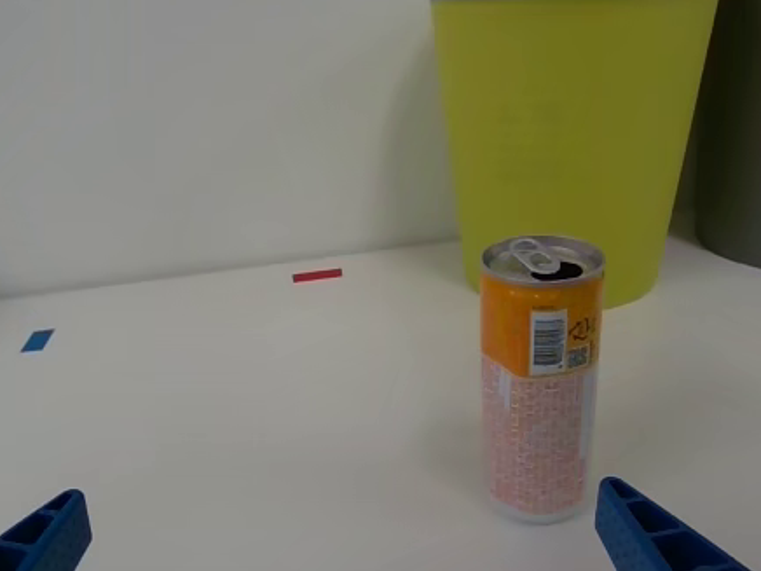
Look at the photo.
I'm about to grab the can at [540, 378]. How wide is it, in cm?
4.9 cm
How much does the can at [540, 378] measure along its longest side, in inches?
5.3 in
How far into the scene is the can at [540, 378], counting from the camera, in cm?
29.5 cm
